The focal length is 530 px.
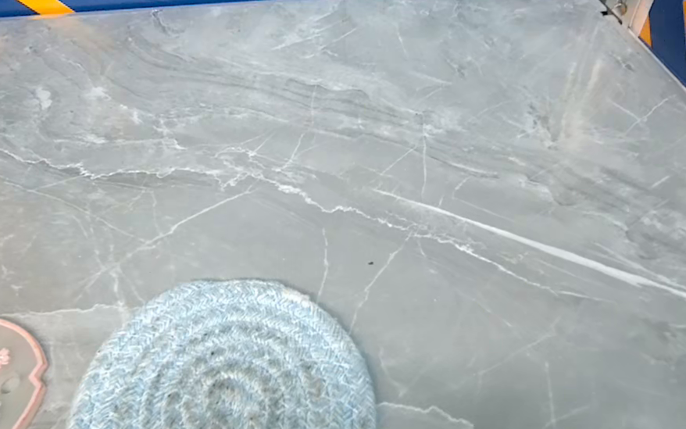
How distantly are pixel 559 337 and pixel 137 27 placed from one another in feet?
1.077

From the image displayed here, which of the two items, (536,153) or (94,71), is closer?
(536,153)

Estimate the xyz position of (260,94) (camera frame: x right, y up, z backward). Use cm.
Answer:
(-5.0, 6.8, -31.4)

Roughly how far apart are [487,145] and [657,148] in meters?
0.090

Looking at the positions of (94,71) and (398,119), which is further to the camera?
(94,71)

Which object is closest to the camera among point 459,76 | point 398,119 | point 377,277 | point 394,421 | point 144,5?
point 394,421

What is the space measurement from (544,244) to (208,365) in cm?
15.3

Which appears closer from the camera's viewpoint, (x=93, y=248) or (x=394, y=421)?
(x=394, y=421)

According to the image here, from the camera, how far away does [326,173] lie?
0.270 metres

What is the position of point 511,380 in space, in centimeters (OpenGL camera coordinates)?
(6.2, -5.8, -19.7)

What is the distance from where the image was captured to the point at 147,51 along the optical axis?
0.347 meters

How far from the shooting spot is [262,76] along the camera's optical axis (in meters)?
0.326

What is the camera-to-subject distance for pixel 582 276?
229 millimetres

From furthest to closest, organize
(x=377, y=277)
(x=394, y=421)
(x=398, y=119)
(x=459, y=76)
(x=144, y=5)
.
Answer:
1. (x=144, y=5)
2. (x=459, y=76)
3. (x=398, y=119)
4. (x=377, y=277)
5. (x=394, y=421)

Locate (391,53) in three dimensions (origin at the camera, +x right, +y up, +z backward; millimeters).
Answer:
(31, 99, -345)

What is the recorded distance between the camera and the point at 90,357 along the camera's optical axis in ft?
0.661

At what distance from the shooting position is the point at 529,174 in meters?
0.271

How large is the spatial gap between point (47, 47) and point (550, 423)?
0.364 meters

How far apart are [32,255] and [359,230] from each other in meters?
0.148

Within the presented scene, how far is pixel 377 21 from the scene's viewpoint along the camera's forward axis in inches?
14.67

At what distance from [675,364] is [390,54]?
22.9 cm

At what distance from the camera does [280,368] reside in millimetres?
196

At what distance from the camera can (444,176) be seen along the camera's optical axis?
10.60 inches
